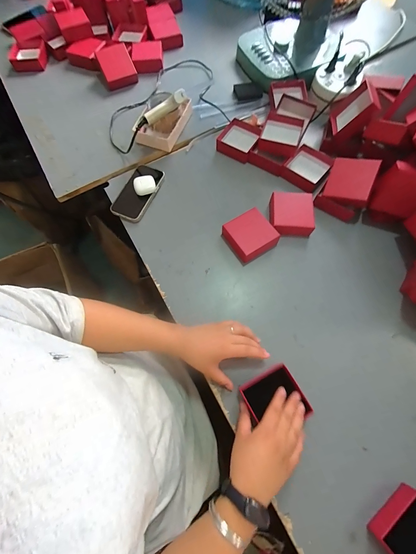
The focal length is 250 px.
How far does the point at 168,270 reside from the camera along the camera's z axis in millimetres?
524

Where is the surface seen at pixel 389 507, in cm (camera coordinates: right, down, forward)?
(26.8, 34.0, 36.6)

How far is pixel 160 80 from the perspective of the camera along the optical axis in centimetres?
74.5

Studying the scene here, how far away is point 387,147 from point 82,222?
4.041ft

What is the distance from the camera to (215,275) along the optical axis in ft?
1.72

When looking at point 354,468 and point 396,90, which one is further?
point 396,90

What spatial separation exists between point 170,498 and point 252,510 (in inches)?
5.48

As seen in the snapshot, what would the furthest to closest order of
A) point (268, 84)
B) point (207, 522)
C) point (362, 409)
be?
point (268, 84)
point (362, 409)
point (207, 522)

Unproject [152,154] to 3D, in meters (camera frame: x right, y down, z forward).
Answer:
(-0.143, -0.315, 0.639)

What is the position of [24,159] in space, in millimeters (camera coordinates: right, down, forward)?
(-679, -435, 922)

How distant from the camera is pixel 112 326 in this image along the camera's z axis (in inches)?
16.01

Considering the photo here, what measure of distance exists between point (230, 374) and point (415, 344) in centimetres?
34.5

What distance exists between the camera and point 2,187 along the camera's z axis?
36.98 inches

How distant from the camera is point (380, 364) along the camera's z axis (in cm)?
46.4

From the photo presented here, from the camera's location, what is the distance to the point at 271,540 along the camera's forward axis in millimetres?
476

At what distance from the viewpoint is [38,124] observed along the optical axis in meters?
0.69

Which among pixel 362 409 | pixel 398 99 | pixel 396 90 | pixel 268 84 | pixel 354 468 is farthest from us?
pixel 268 84

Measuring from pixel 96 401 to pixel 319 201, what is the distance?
0.56 metres

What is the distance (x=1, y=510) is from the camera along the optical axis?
18.7 centimetres

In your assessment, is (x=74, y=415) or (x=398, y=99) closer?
(x=74, y=415)

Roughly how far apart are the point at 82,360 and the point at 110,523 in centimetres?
15.7

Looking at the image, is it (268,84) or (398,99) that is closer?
(398,99)

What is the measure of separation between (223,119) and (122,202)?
0.35 metres
